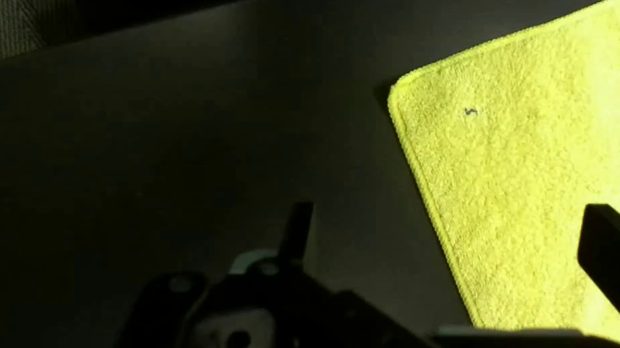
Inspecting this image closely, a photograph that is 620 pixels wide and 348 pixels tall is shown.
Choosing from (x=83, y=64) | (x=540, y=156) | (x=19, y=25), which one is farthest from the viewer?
(x=19, y=25)

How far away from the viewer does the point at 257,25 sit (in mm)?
266

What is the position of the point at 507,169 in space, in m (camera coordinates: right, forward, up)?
(0.119, 0.290, 0.003)

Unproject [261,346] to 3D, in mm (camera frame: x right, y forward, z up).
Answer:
(-11, 119, -40)

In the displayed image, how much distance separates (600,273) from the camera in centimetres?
14.1

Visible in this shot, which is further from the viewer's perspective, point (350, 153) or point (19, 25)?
point (19, 25)

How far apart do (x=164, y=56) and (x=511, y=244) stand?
0.741 feet

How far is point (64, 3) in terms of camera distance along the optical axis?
969 mm

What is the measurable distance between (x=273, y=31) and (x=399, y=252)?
0.144m

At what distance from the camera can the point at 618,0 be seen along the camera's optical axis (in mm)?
291

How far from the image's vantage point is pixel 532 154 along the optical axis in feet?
0.956

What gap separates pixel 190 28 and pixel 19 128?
0.314 ft

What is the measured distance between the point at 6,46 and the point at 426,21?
947 mm

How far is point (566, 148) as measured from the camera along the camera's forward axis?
0.964 ft

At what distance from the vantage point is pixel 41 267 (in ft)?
0.865

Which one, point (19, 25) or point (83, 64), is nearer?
point (83, 64)

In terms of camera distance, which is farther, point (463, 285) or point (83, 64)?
point (463, 285)

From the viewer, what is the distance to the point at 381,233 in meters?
0.286

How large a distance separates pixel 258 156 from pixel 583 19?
0.708 feet

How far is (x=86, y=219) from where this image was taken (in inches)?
10.40

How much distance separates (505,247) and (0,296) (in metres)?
0.273

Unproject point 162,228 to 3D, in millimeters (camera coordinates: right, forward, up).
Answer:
(-76, 269, -28)

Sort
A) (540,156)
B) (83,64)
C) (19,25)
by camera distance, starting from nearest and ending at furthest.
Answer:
1. (83,64)
2. (540,156)
3. (19,25)
